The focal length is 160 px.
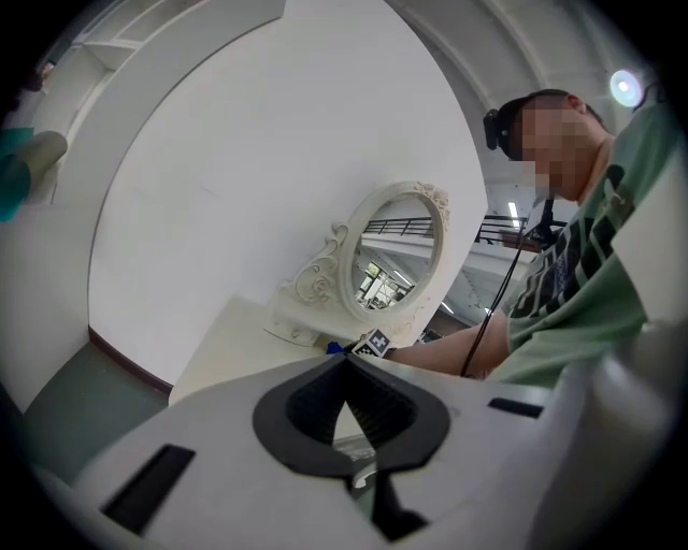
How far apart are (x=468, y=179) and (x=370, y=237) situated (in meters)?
0.752

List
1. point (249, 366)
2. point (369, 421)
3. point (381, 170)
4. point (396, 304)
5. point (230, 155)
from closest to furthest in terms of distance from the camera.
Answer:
point (369, 421) < point (249, 366) < point (230, 155) < point (381, 170) < point (396, 304)

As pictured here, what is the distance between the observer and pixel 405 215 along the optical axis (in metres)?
0.681

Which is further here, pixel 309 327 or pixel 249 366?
pixel 309 327

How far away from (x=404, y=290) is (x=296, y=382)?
2.650ft

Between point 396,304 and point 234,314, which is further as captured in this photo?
point 396,304

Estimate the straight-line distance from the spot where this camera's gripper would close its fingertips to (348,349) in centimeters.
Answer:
46.4

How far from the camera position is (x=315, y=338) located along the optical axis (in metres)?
0.513

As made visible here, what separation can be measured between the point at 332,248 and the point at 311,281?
141mm

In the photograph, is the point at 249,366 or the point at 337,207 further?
the point at 337,207

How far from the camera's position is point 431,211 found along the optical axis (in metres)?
0.702

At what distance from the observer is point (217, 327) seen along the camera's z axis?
33.0 centimetres

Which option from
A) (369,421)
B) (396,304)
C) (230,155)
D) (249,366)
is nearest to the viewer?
(369,421)

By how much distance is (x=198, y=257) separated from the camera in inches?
17.39

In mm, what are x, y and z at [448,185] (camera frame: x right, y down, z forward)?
(547, -464, 700)

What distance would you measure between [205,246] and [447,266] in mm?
1118

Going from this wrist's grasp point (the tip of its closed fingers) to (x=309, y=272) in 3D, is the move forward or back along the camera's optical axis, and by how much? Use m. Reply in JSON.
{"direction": "forward", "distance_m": 0.449}

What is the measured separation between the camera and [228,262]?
0.487m

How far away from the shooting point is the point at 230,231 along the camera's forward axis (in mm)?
464

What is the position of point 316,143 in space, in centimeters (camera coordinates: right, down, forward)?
(-9.6, -45.8, 47.5)

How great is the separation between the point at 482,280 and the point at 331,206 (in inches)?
146.79

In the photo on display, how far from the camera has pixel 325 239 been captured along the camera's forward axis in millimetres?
586

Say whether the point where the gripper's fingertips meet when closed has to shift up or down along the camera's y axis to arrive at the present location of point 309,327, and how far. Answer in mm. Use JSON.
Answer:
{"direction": "down", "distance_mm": 111}

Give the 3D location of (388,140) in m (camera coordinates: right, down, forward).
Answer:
(0.184, -0.553, 0.545)

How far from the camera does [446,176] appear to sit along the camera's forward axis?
2.238ft

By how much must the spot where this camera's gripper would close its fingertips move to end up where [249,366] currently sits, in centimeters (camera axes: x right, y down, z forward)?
(-21.2, 14.9, 18.6)

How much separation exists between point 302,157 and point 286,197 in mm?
151
